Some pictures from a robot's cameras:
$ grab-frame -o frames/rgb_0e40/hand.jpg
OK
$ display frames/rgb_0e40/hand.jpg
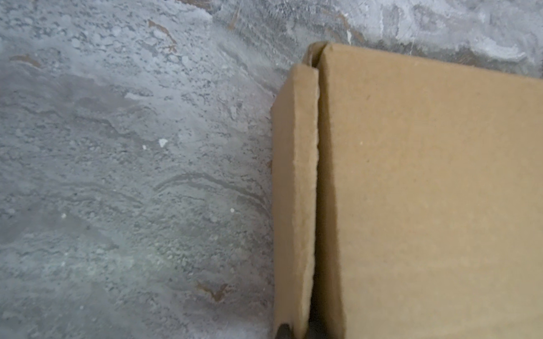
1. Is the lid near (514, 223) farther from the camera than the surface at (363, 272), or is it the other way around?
The lid near (514, 223)
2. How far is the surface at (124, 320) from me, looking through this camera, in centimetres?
About 12.2 cm
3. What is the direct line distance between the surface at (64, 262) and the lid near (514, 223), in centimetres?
About 18.5 cm
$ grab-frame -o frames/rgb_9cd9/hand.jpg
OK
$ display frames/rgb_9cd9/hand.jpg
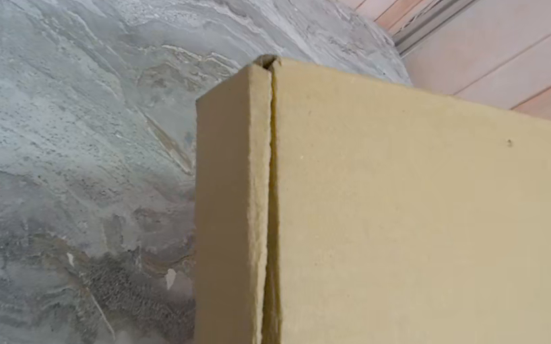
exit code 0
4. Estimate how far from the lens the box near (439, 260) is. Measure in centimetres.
About 19.9 cm
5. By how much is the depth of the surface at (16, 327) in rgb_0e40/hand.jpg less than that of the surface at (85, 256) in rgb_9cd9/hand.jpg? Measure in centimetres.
13.2 cm
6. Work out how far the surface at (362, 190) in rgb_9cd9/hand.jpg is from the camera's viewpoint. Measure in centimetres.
About 17.7 cm
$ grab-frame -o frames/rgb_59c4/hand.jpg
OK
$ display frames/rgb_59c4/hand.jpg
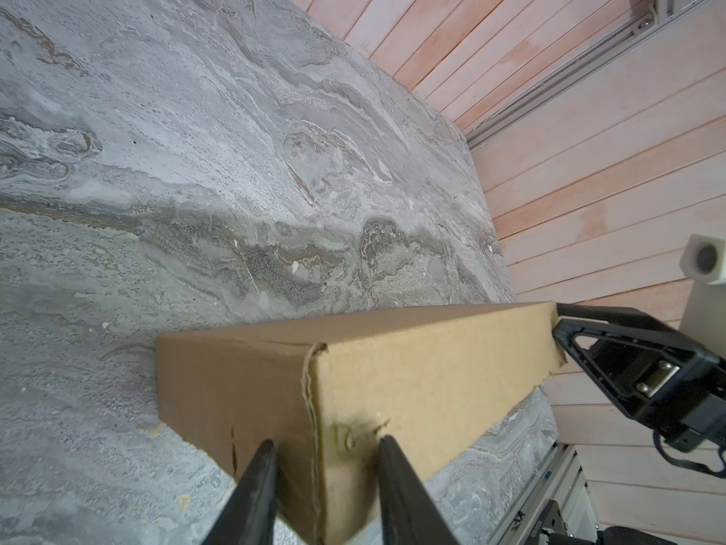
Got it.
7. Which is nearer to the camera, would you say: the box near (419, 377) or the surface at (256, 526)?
The surface at (256, 526)
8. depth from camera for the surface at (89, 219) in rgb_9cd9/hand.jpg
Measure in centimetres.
About 25.9 cm
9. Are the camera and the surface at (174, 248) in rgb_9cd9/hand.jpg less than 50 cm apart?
Yes
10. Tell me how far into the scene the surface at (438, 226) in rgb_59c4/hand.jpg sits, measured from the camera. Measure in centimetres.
About 56.1 cm
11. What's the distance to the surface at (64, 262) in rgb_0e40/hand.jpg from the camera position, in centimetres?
About 11.9 cm
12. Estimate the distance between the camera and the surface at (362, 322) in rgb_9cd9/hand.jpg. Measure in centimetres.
About 16.7 cm
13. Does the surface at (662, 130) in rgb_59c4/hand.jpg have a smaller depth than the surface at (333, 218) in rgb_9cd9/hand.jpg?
No
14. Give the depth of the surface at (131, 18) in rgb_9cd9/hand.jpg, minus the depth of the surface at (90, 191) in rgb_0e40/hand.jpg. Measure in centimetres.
23.5 cm
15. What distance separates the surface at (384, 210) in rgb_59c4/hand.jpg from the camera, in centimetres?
About 44.6 cm
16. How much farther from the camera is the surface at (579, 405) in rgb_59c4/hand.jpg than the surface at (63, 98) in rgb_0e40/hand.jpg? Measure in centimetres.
60.5 cm
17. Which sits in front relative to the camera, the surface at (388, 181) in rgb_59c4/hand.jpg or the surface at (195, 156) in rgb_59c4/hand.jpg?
The surface at (195, 156) in rgb_59c4/hand.jpg
